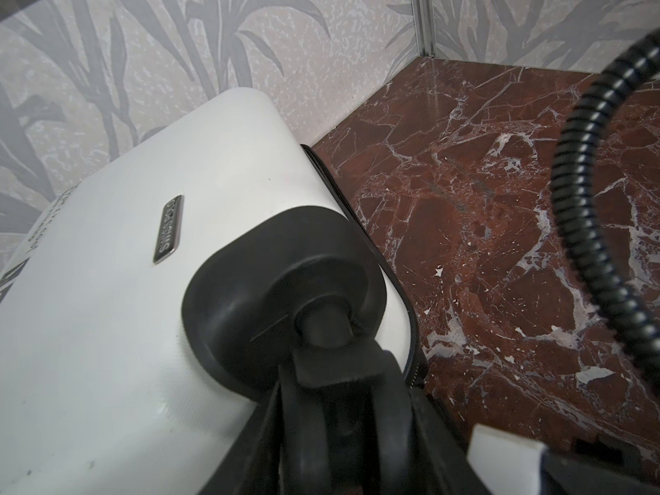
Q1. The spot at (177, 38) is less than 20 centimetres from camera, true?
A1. no

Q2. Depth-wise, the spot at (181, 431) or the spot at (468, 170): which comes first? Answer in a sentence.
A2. The spot at (181, 431) is nearer the lens.

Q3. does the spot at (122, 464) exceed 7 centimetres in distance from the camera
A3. yes

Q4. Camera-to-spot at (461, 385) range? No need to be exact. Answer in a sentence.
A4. It's about 26 centimetres away.

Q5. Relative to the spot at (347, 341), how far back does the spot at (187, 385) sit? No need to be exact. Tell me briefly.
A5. About 2 centimetres further away.

